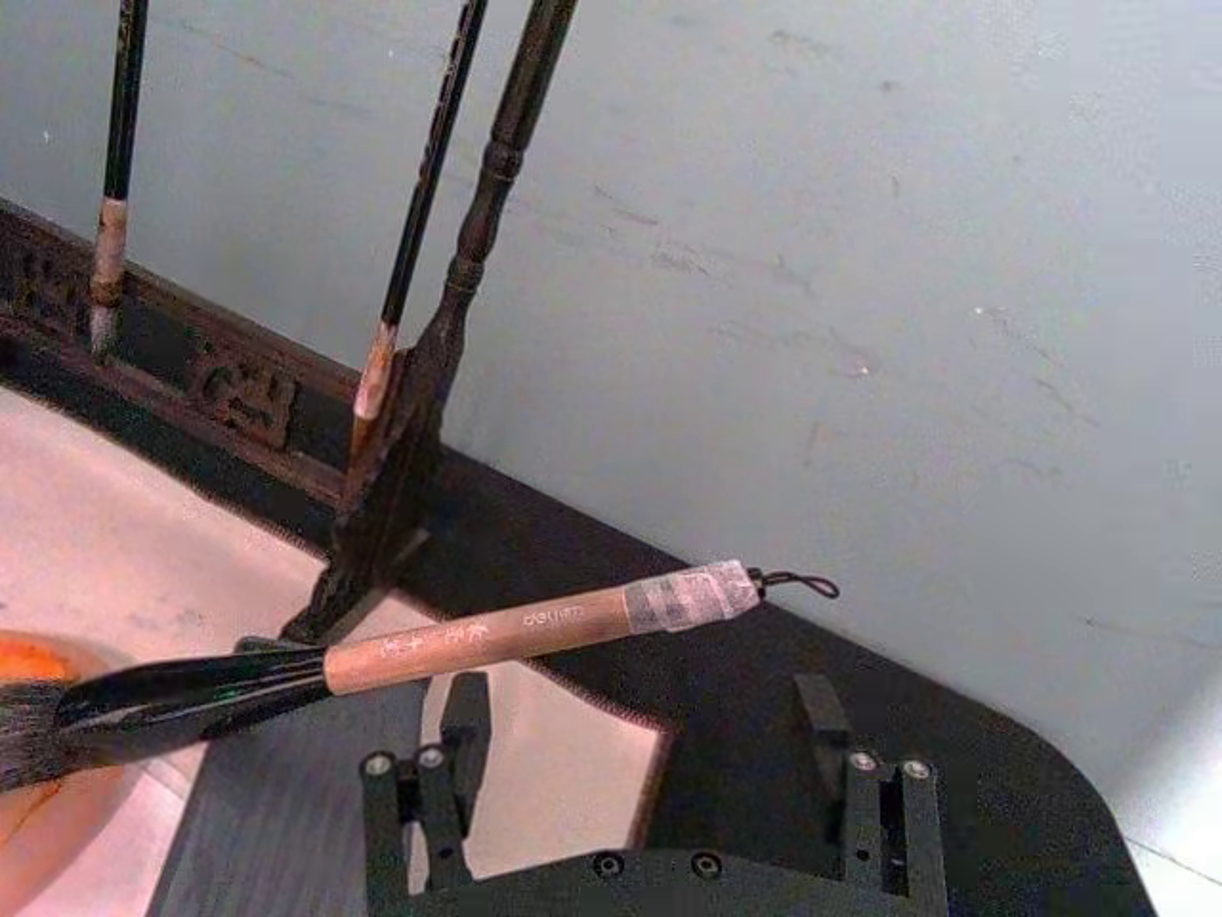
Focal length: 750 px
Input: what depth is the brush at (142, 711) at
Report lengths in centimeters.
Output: It's 19.9 centimeters away.
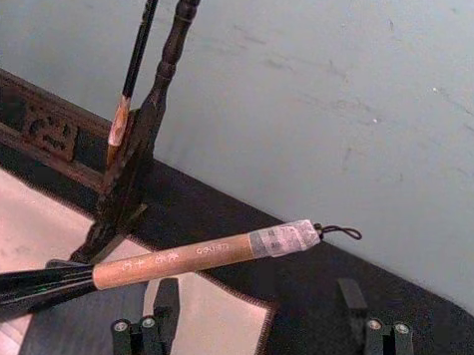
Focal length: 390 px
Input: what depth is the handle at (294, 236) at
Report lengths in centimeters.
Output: It's 18.9 centimeters away.
